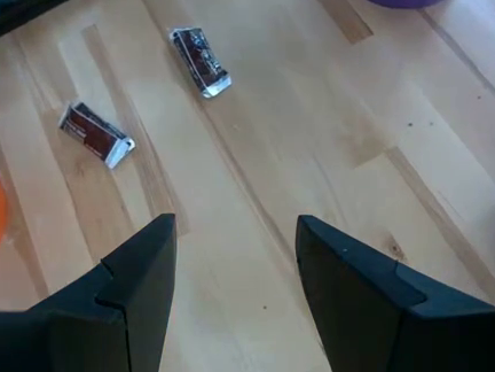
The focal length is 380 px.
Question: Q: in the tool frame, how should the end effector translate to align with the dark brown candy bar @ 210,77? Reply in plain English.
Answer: 1.1 cm left and 1.8 cm up should do it.

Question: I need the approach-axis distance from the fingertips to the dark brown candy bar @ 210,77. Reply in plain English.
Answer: 24.4 cm.

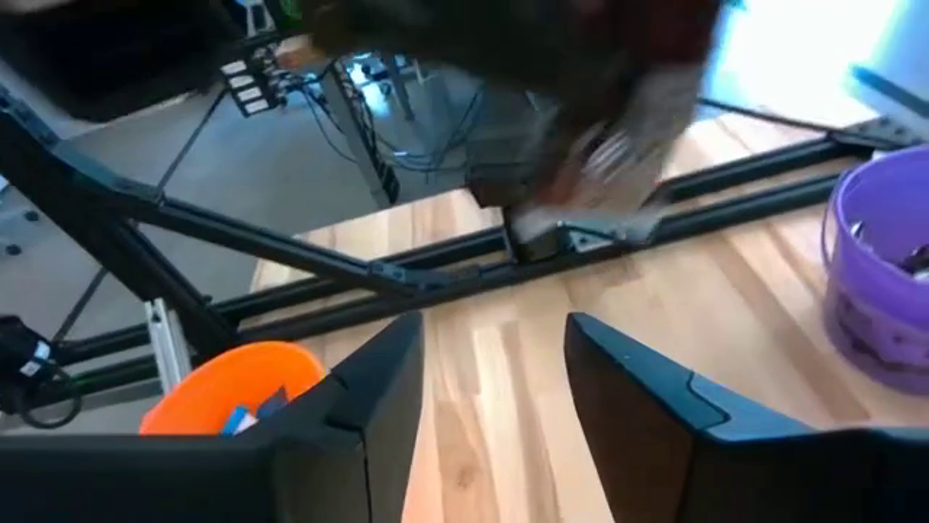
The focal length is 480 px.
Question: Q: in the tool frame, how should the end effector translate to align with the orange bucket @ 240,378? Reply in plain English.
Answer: 18.5 cm left and 16.2 cm down should do it.

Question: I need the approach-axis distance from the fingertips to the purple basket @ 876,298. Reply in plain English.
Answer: 16.5 cm.

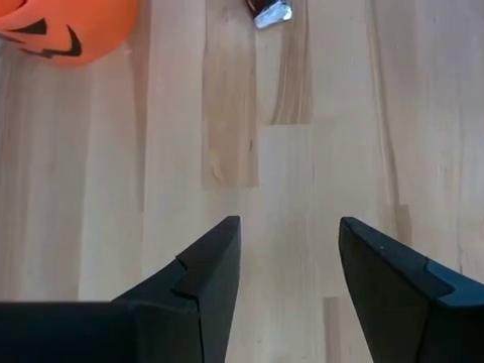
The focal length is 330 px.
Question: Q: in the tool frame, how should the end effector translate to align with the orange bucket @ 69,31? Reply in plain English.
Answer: 14.7 cm left and 7.3 cm up should do it.

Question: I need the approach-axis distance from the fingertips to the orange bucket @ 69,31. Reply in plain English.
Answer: 15.0 cm.

